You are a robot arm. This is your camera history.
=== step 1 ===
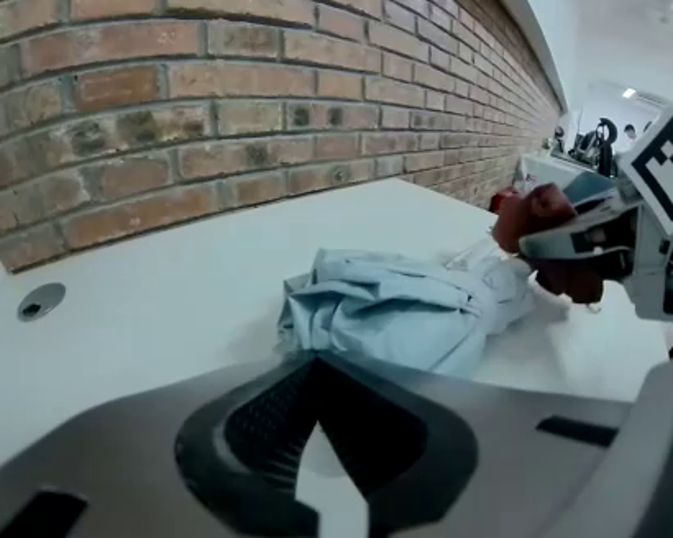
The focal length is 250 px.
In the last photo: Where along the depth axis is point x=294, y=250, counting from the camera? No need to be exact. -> approximately 32 cm
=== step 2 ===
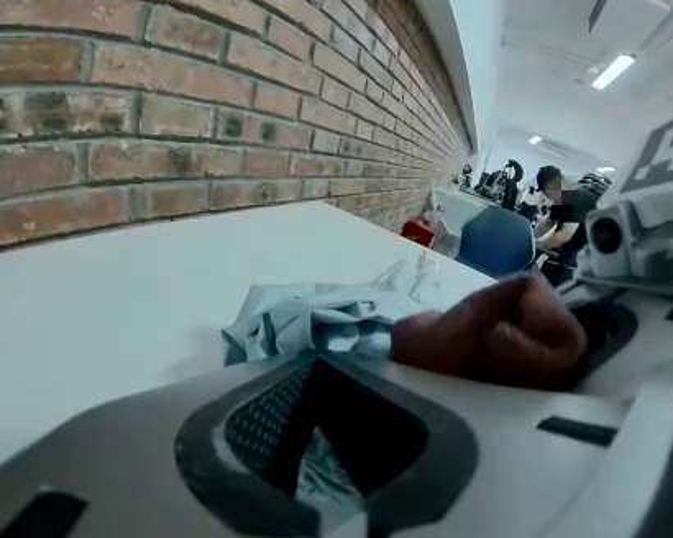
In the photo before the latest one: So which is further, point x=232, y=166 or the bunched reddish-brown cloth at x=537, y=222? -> point x=232, y=166
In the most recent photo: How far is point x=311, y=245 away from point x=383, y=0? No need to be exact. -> approximately 60 cm
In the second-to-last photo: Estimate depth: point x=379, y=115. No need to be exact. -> approximately 49 cm
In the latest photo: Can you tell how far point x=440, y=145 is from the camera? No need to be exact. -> approximately 143 cm
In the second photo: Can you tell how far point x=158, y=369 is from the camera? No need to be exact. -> approximately 18 cm
